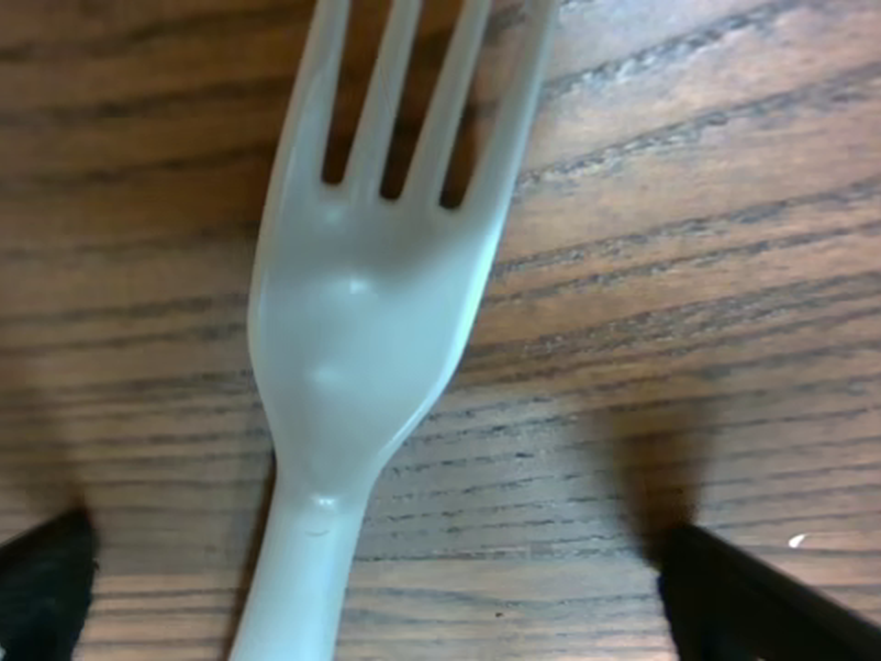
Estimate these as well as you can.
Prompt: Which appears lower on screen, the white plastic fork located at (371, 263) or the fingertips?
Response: the fingertips

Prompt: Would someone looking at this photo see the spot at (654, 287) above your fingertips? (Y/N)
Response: Y

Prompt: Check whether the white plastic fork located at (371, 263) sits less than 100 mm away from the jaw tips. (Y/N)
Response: Y

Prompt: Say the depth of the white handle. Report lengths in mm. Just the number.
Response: 92

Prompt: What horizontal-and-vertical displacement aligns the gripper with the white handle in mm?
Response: left 9, up 5

